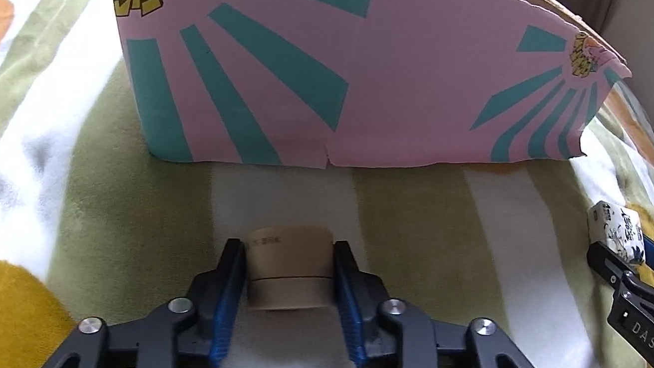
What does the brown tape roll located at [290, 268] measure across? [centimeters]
about 3.0 cm

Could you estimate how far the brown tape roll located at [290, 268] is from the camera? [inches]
about 3.8 in

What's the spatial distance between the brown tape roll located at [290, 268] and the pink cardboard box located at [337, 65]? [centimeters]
about 7.1 cm

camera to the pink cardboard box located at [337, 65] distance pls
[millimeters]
about 103 mm

